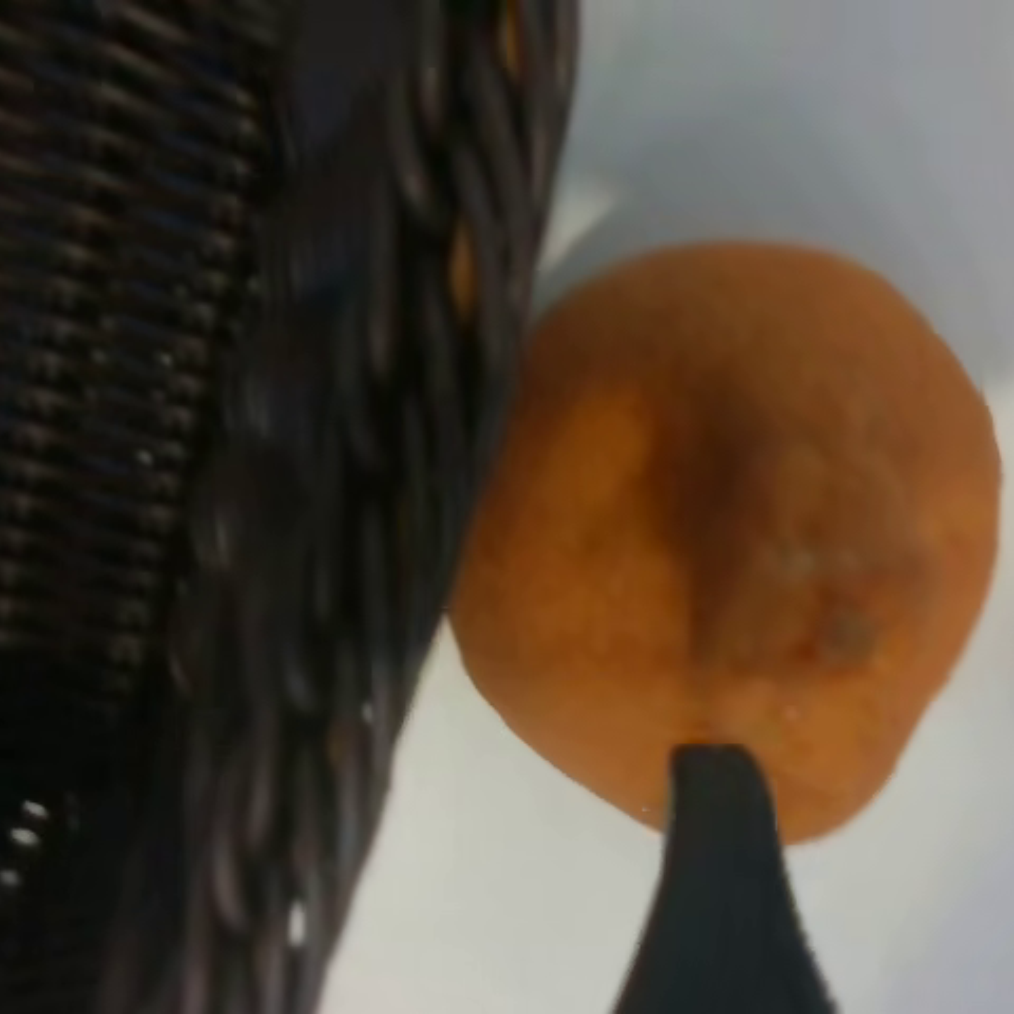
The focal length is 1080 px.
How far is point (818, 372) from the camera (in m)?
0.160
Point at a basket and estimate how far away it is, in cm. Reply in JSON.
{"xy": [64, 296], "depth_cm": 18.9}
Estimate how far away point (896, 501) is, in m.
0.153
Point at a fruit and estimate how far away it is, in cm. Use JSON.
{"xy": [734, 529], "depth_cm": 15.1}
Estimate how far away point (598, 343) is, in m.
0.174
